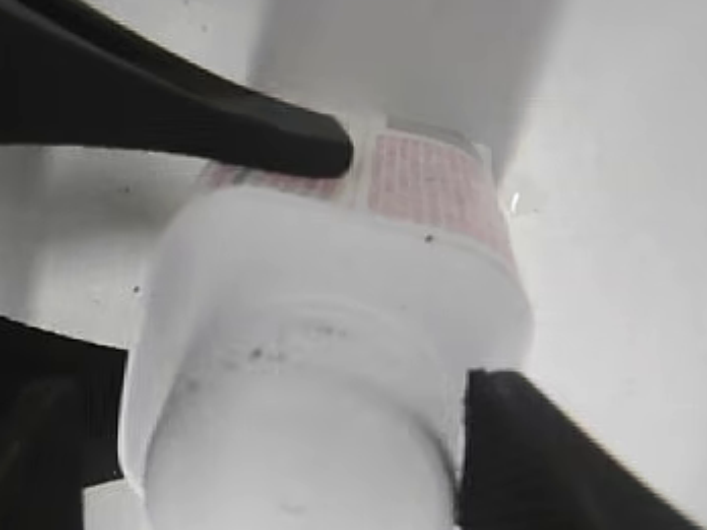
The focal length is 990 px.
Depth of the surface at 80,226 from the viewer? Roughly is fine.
23 centimetres
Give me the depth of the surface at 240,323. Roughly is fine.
13 centimetres
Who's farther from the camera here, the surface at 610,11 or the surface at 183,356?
the surface at 610,11
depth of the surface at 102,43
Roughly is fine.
16 centimetres
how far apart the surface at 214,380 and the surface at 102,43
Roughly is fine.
7 centimetres
